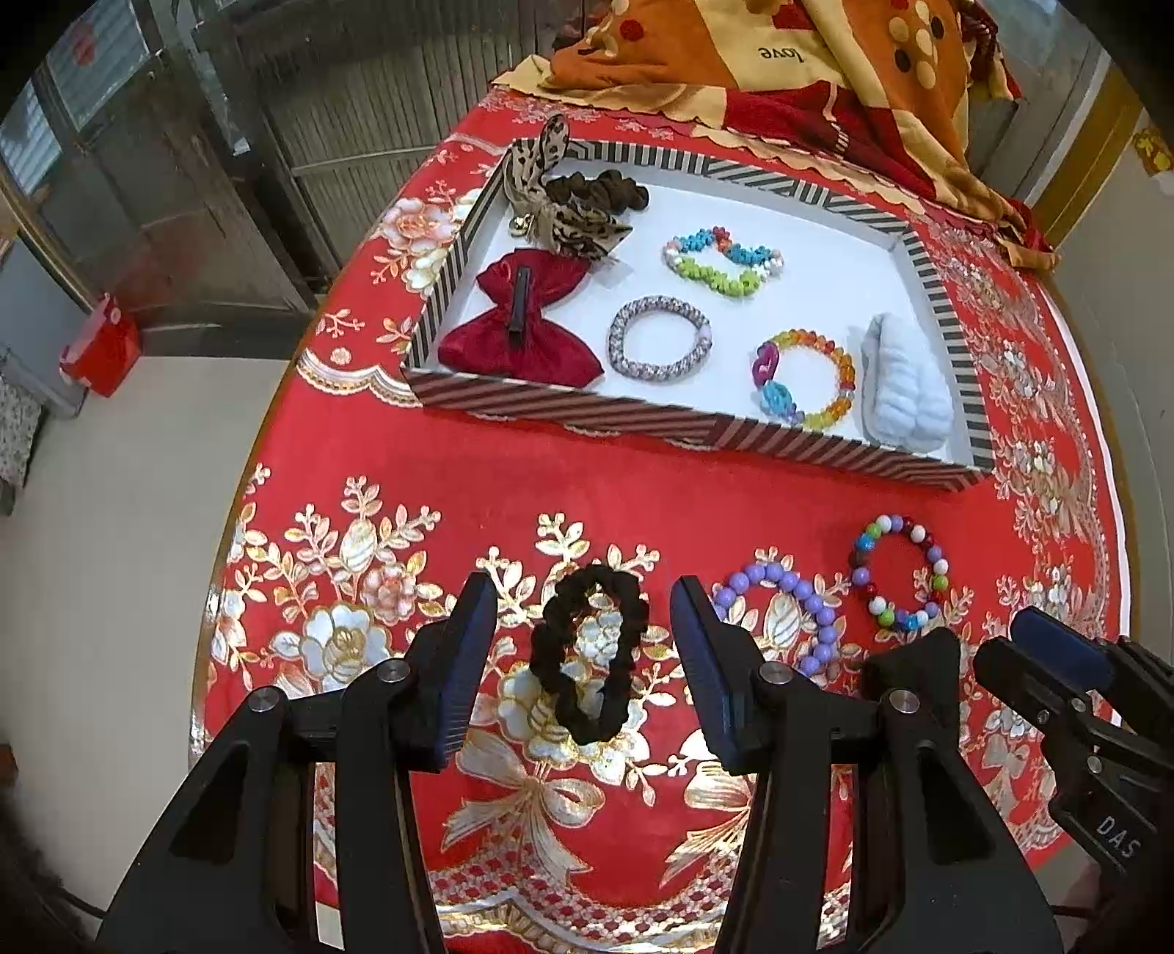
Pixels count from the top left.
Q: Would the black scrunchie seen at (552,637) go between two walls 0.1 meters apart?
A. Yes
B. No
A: A
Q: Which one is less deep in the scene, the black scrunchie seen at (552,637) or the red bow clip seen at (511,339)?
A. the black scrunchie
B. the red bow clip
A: A
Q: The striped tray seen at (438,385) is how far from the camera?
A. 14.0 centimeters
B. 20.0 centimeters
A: B
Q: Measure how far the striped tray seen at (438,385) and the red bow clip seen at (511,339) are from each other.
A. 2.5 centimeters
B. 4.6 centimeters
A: B
